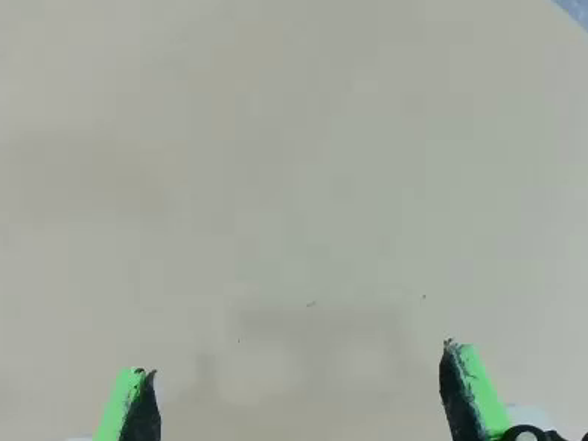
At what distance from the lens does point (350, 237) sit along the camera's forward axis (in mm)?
277

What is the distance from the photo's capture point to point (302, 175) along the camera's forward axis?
277 millimetres

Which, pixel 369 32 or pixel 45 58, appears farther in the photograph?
pixel 369 32

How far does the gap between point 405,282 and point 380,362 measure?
0.145ft

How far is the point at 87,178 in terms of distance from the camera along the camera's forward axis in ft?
0.852

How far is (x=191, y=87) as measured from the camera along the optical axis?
275 millimetres

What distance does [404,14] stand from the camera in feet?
0.992

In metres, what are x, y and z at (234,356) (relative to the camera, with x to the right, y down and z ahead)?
(-0.030, 0.067, 0.258)

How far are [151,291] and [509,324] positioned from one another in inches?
7.72

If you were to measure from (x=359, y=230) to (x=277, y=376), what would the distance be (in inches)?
3.38

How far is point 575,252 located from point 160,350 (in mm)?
247

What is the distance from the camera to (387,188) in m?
0.284

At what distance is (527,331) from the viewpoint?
0.286 metres

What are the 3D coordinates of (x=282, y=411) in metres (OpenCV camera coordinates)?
(-0.006, 0.096, 0.258)

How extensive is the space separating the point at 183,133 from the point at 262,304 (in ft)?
0.315

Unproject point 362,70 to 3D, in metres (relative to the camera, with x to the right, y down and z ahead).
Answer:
(0.038, -0.084, 0.292)

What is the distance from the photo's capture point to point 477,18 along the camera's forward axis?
0.311 m

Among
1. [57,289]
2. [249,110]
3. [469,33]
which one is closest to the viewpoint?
[57,289]

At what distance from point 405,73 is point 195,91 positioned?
0.390 feet

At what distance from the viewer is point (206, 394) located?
0.254m

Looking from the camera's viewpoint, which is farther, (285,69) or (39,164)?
(285,69)

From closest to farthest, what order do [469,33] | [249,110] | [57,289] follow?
[57,289] < [249,110] < [469,33]

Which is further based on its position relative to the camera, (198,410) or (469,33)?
(469,33)
